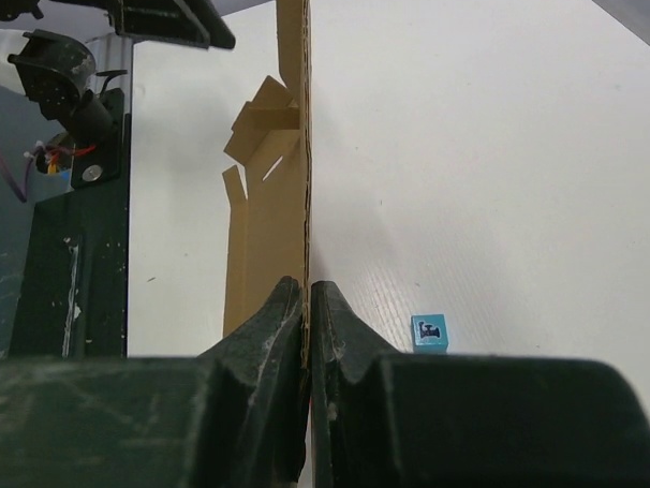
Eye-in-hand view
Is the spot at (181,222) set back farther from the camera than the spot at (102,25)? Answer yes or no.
no
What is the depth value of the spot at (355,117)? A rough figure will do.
55 cm
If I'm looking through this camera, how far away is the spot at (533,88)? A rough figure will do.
53 cm
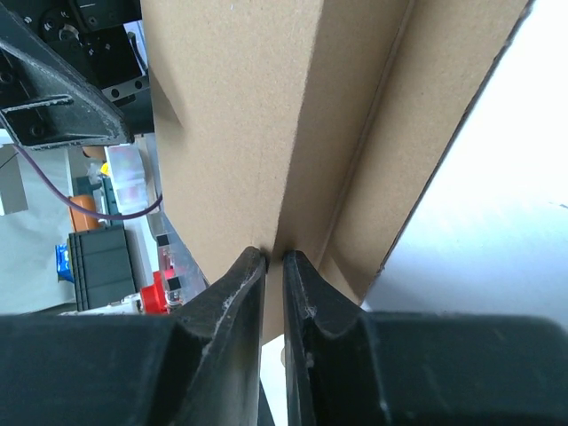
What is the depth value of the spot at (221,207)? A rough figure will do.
17 cm
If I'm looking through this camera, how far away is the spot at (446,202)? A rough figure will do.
10 cm
